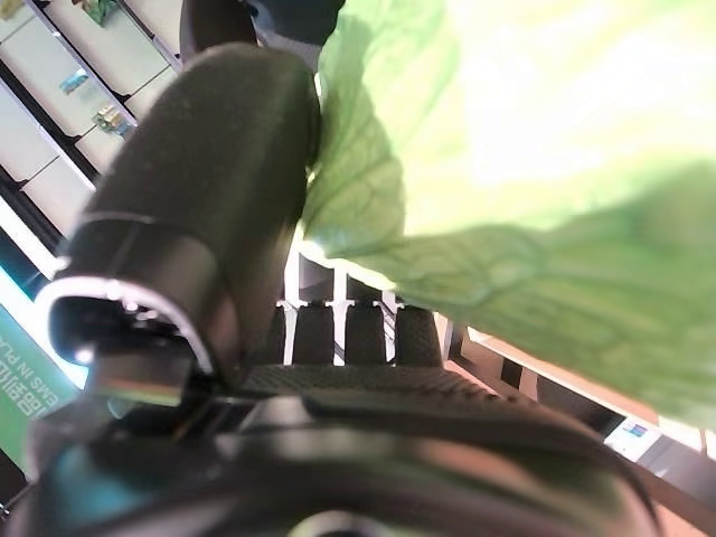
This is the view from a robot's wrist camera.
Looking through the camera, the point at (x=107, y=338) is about 0.051 m away.
